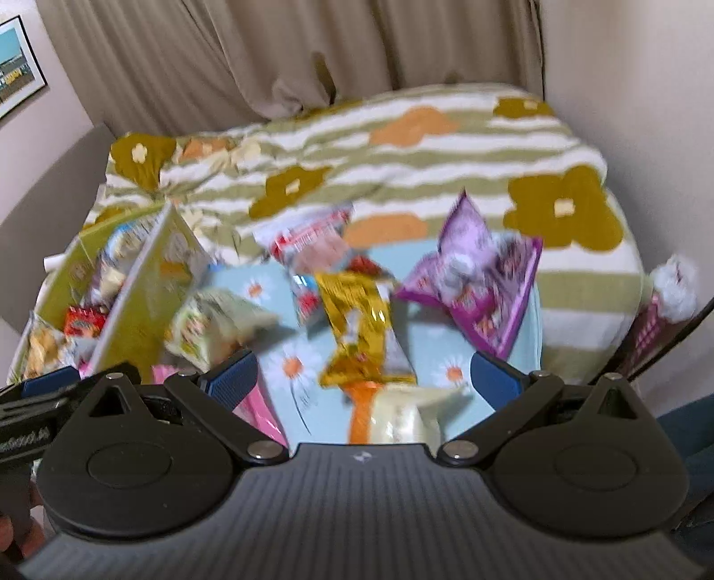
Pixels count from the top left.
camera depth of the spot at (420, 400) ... 0.230 m
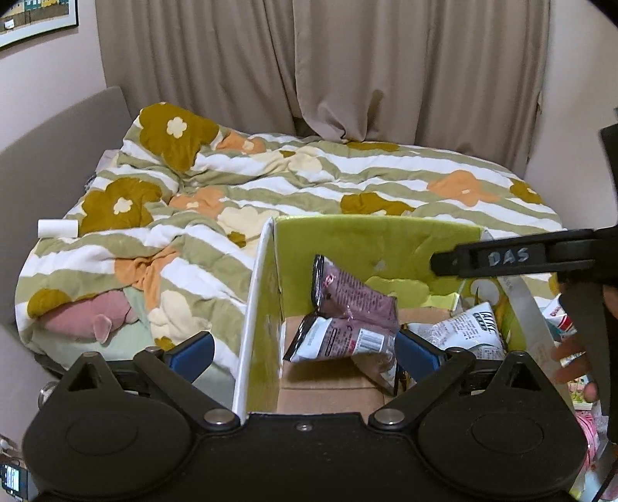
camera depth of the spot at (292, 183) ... 0.915 m
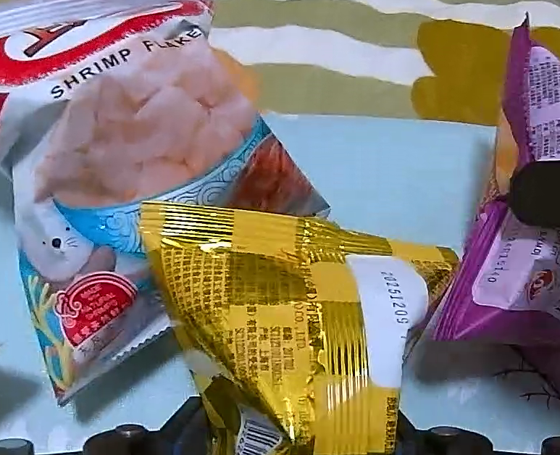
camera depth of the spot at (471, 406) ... 0.179 m
